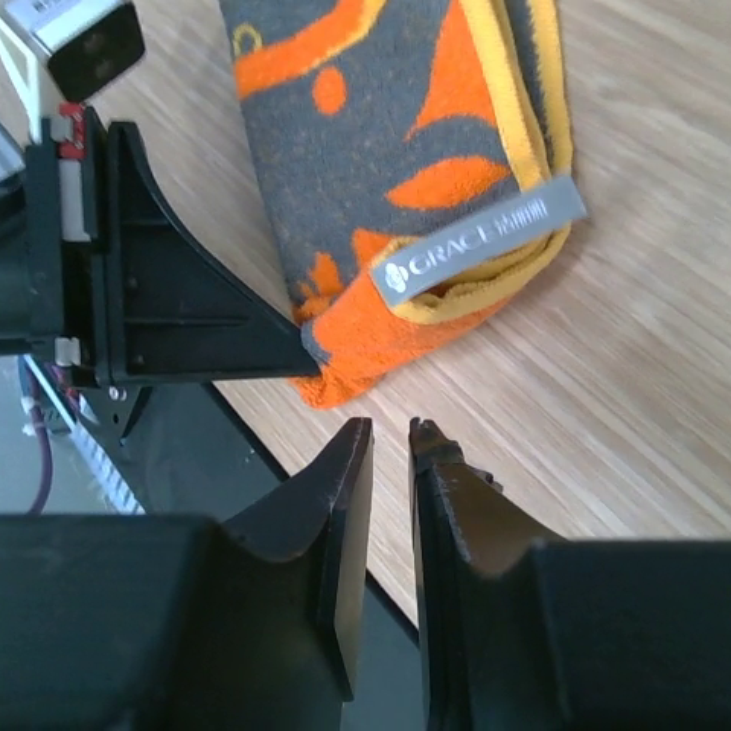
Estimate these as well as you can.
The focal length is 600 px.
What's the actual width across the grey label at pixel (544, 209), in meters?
about 0.014 m
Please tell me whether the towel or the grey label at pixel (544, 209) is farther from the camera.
the towel
